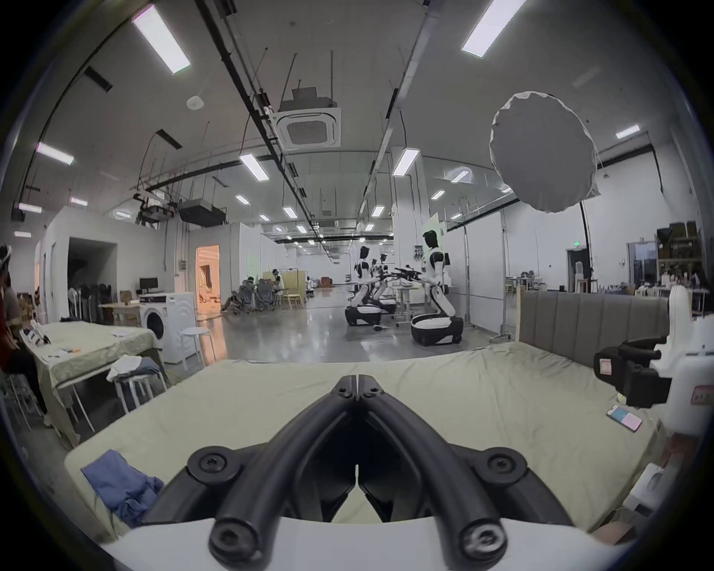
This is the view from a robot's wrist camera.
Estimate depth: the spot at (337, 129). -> 2.71 m.
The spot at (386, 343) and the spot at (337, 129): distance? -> 3.40 m.
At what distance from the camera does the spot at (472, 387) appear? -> 0.72 m.
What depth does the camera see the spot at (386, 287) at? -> 5.42 m.
